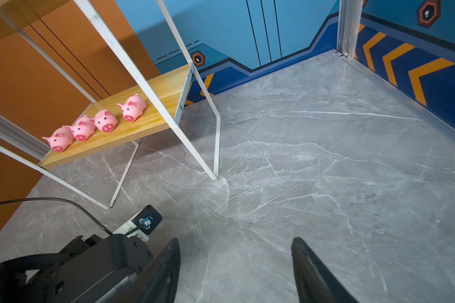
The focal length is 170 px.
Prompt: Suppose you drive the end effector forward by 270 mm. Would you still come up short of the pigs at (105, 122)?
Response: no

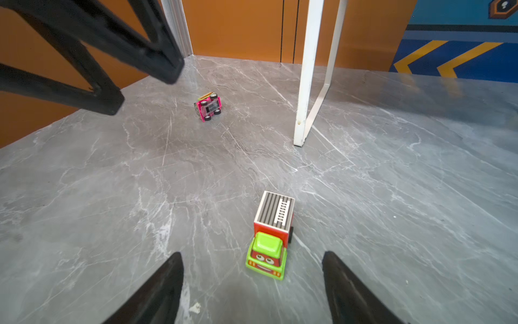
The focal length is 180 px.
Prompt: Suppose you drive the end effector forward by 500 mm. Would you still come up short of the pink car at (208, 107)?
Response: no

